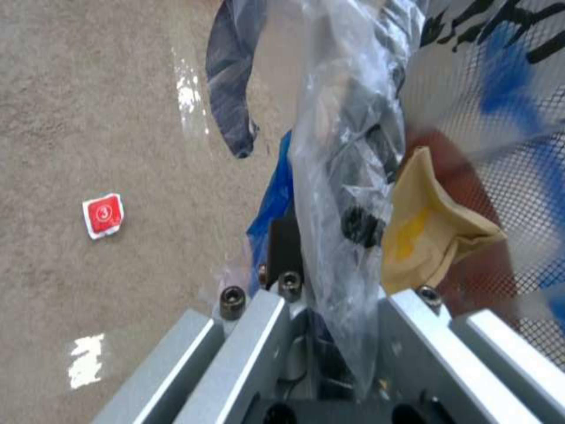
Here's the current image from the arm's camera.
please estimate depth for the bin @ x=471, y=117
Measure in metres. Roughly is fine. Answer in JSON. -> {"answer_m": 0.18}
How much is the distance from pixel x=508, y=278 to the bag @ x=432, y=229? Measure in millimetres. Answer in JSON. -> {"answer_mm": 57}
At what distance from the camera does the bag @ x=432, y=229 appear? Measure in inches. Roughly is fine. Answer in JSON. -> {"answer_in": 7}
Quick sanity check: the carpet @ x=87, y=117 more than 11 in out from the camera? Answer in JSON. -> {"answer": true}
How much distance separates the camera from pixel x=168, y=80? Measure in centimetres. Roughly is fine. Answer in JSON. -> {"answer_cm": 50}
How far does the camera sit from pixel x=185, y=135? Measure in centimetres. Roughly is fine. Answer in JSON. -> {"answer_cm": 48}
